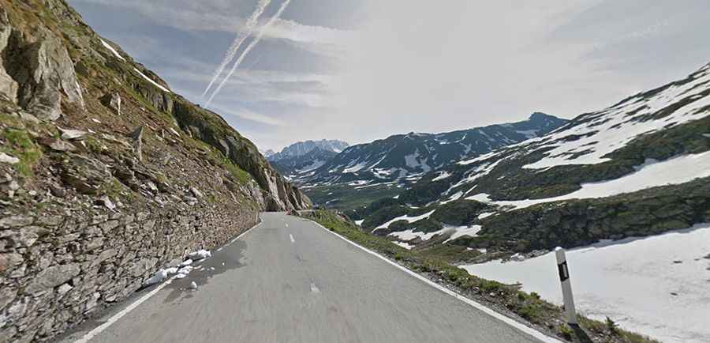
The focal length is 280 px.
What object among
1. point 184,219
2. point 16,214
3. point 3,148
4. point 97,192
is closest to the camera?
point 16,214

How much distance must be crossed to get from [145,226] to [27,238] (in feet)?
10.4

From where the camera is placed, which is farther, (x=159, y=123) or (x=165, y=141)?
(x=159, y=123)

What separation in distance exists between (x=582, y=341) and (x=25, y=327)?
750 centimetres

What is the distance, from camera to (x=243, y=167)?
5928cm

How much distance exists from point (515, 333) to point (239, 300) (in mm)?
4973

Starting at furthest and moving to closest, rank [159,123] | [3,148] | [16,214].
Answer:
[159,123], [3,148], [16,214]

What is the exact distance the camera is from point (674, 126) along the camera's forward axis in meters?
77.4

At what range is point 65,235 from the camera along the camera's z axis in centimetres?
430

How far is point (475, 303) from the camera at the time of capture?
559cm

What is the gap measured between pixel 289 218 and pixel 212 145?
2622 centimetres

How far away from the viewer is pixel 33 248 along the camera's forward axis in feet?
12.3

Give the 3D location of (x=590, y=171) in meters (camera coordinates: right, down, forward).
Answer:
(63.14, 0.11, 74.88)

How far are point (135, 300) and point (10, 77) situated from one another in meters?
7.01

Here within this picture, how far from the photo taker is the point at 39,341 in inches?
146

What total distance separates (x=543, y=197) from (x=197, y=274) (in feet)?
276

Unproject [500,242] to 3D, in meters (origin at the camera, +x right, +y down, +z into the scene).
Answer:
(29.82, 14.47, 57.22)

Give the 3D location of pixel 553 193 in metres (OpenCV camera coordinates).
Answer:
(51.42, 5.62, 72.38)

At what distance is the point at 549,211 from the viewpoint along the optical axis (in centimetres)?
5941

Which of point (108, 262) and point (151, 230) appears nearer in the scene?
point (108, 262)

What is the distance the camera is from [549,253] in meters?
50.9

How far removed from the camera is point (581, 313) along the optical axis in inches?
217

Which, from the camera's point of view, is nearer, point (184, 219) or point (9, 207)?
point (9, 207)
